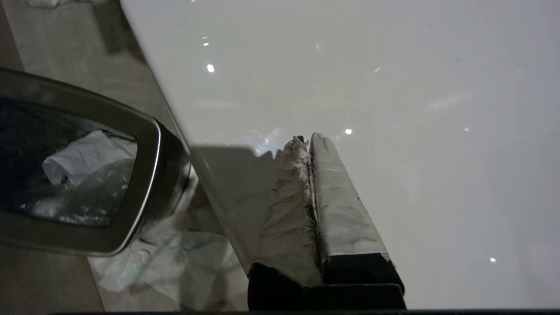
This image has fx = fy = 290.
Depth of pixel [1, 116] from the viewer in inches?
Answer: Close to 15.5 in.
